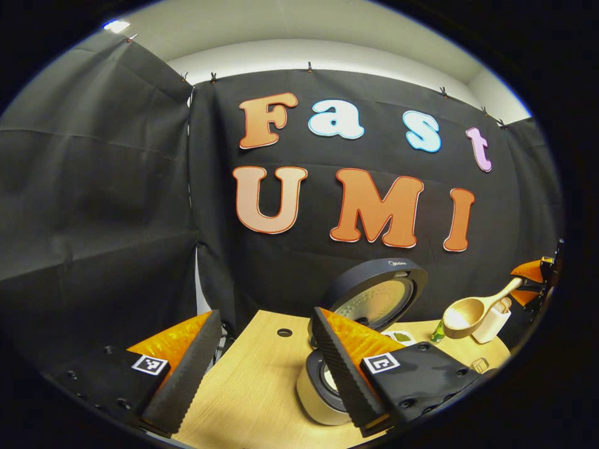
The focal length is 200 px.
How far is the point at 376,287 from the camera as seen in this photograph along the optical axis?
1.050ft

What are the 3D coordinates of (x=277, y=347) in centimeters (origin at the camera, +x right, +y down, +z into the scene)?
(-5.4, 47.5, 55.6)

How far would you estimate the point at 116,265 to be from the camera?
1.391 ft

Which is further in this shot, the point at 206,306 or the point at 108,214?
the point at 206,306

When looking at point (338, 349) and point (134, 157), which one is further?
point (134, 157)

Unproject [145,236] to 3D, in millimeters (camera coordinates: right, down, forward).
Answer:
(-565, 47, 574)

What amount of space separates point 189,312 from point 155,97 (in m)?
1.258

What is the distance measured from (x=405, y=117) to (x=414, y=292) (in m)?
0.838

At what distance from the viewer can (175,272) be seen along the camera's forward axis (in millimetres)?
743

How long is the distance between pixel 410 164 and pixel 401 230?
31.9 centimetres

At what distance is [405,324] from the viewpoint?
2.337 ft

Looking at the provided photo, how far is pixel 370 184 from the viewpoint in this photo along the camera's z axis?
75.0cm

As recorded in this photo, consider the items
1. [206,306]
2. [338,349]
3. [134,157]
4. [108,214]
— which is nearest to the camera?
[338,349]

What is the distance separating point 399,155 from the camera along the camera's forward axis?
0.730m

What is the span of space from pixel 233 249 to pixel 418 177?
959mm

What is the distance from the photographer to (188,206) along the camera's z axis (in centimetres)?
86.8

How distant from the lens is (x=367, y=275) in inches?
11.08

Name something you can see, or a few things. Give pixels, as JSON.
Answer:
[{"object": "spoon", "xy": [465, 309]}, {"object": "table", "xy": [244, 392]}, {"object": "cooker", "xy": [322, 392]}]
